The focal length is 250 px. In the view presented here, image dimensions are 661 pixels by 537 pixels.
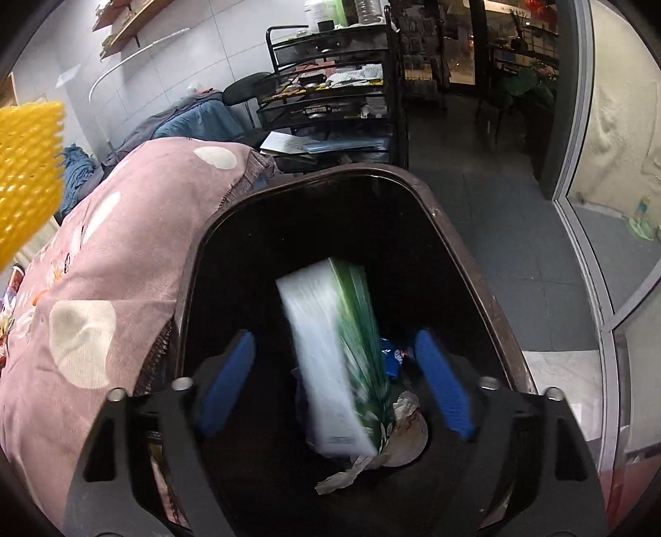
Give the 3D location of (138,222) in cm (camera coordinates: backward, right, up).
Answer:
(-17.7, -17.8, 4.1)

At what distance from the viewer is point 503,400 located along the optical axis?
2.38 inches

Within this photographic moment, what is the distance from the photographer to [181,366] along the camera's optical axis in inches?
5.39

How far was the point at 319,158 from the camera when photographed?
627 mm

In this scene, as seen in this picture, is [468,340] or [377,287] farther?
[377,287]

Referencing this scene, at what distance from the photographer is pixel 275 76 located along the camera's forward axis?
524mm

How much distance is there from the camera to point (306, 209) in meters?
0.254

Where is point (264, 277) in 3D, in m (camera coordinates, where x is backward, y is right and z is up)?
(-0.290, -0.083, -0.012)

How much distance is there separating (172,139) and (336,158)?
0.411 metres

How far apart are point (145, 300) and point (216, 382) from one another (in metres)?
0.122

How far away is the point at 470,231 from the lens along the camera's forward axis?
1.021 metres

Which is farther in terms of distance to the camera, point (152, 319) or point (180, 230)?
point (180, 230)

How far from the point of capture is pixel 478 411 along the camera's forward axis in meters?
0.060

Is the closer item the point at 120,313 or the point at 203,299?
the point at 120,313

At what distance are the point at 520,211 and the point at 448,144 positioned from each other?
913 millimetres

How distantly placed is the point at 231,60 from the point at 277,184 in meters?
1.316

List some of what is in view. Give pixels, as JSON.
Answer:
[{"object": "blue wrapper", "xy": [393, 355]}]

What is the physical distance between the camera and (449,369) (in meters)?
0.080
